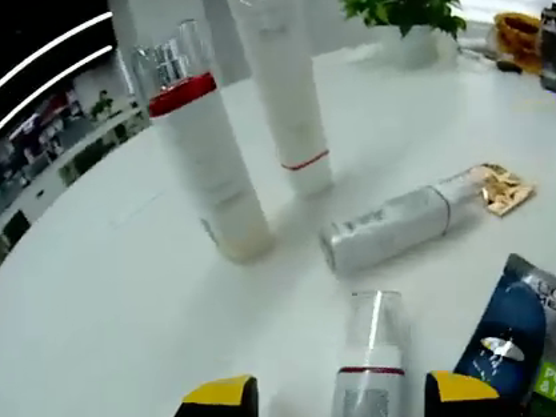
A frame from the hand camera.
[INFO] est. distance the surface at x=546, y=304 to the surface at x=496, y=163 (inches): 6.8
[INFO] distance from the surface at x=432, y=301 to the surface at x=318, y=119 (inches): 6.2
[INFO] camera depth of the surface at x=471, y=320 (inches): 4.5
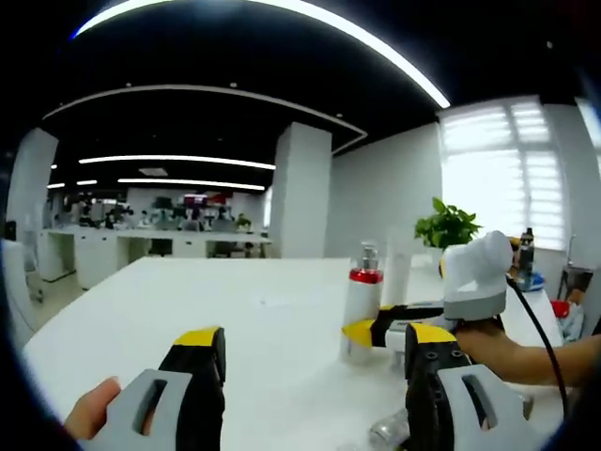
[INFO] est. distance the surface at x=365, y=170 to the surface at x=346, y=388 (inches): 139.8
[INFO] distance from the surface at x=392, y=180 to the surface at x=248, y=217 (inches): 144.0
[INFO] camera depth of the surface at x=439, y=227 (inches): 31.4
